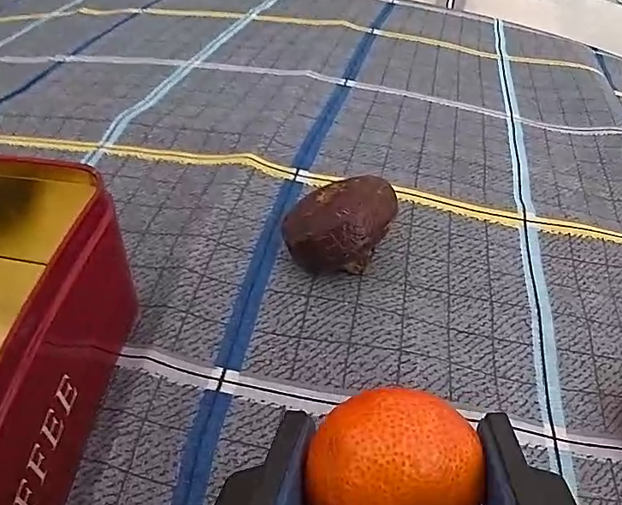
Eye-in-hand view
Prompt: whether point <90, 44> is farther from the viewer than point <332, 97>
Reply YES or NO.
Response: YES.

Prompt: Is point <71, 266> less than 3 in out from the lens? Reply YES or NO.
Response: NO.

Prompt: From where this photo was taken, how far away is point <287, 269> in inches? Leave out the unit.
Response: 7.6

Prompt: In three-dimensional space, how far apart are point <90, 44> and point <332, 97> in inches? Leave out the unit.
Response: 8.2

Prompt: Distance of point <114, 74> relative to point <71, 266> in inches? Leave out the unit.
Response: 9.3

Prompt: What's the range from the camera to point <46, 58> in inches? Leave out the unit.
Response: 13.6

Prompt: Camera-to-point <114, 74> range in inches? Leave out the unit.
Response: 12.5

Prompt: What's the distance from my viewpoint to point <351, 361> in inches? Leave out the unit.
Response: 6.4

